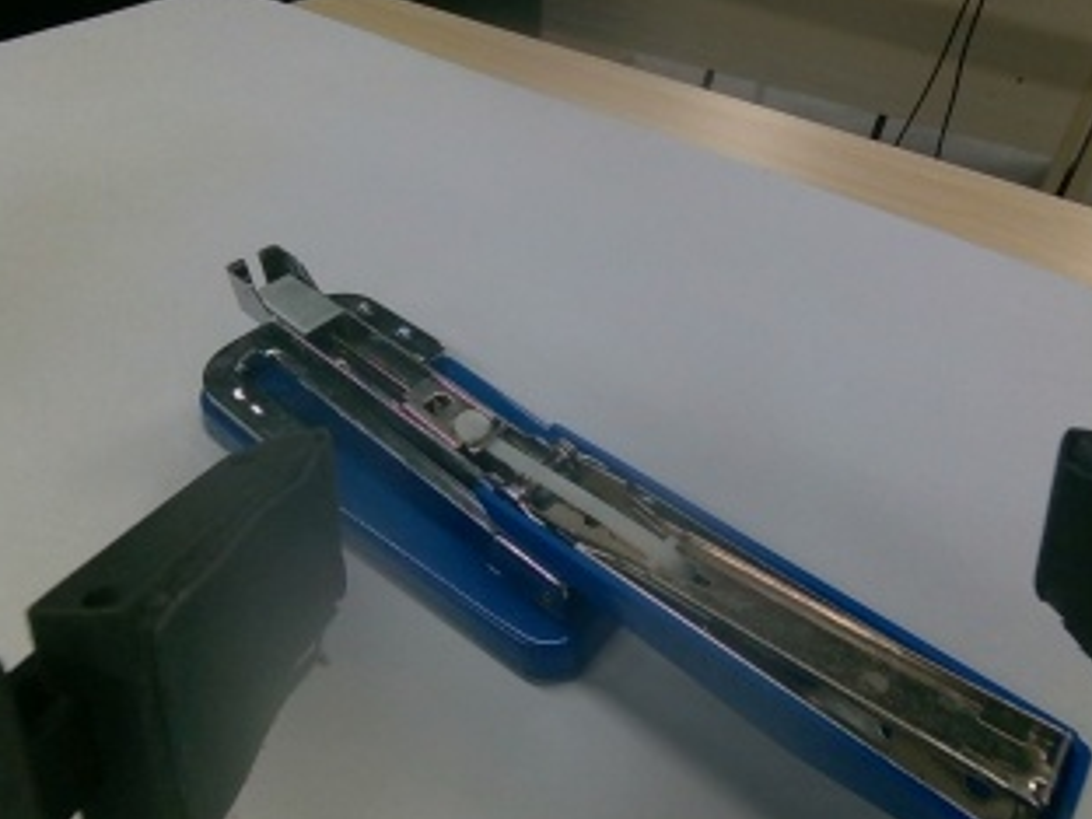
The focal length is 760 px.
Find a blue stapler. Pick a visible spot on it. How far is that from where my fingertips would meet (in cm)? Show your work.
Where the fingertips would meet: at (678, 452), depth ≈ 11.2 cm
Blue stapler: at (544, 544), depth ≈ 15.3 cm
Ahead = object depth − fingertip depth = 15.3 − 11.2 = 4.1 cm
Right of the fingertips ≈ -2.4 cm
Down from the fingertips ≈ 2.1 cm
Distance = √(ahead² + right² + down²) = √(4.1² + (-2.4)² + 2.1²) = 5.2 cm
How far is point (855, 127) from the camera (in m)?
1.322
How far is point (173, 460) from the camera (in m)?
0.201
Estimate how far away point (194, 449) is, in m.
0.203
